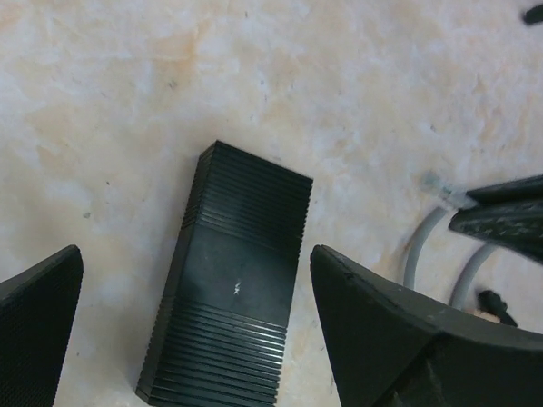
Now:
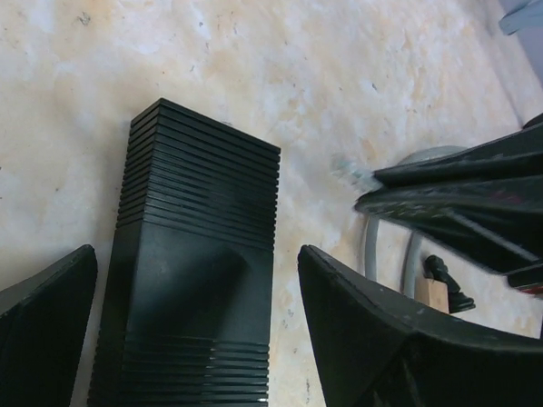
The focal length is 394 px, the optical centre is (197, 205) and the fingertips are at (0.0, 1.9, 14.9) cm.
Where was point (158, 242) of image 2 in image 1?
[205, 239]
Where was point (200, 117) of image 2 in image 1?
[246, 155]
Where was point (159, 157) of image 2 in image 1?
[212, 181]
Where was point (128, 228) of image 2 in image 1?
[186, 229]
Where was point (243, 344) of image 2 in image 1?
[264, 324]
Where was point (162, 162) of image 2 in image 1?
[214, 184]
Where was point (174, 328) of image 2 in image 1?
[210, 300]
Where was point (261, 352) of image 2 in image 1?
[280, 333]
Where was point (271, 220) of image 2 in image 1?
[299, 234]
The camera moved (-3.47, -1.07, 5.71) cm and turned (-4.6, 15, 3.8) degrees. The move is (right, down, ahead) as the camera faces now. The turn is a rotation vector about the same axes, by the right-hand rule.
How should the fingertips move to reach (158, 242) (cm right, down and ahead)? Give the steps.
In image 1: (205, 239)
Lens distortion: small
Without the rotation = (205, 239) rotated by (4.6, -15, -3.8) degrees = (101, 211)
Disparity in x = 101 - 158 = -57 px
Pixels from centre = 101 - 197 = -96 px
Depth = (focal length * move right - pixels from centre * move ahead) / disparity = (394 * (-3.47) - (-96) * 5.71) / (-57) = (-1367.18 - (-548.16)) / (-57) = -819.02 / (-57) = 14.4 cm
Right of the camera = (x - centre x) * depth / focal length = (158 - 197) * 14.4 / 394 = -1.4 cm
Down from the camera = (y - centre y) * depth / focal length = (242 - 205) * 14.4 / 394 = 1.4 cm
From the fingertips = (right, down, depth) - fingertips = (-1.4, 1.4, 14.4) - (0.0, 1.9, 14.9) = (-1.4, -0.5, -0.5) cm
Between the fingers? yes
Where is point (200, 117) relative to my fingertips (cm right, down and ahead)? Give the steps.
In image 1: (246, 155)
Lens distortion: small
Without the rotation = (246, 155) rotated by (4.6, -15, -3.8) degrees = (138, 122)
Disparity in x = 138 - 200 = -62 px
Pixels from centre = 138 - 197 = -59 px
Depth = (focal length * move right - pixels from centre * move ahead) / disparity = (394 * (-3.47) - (-59) * 5.71) / (-62) = (-1367.18 - (-336.89)) / (-62) = -1030.29 / (-62) = 16.6 cm
Right of the camera = (x - centre x) * depth / focal length = (200 - 197) * 16.6 / 394 = 0.1 cm
Down from the camera = (y - centre y) * depth / focal length = (117 - 205) * 16.6 / 394 = -3.7 cm
From the fingertips = (right, down, depth) - fingertips = (0.1, -3.7, 16.6) - (0.0, 1.9, 14.9) = (0.1, -5.6, 1.7) cm
Between the fingers? no
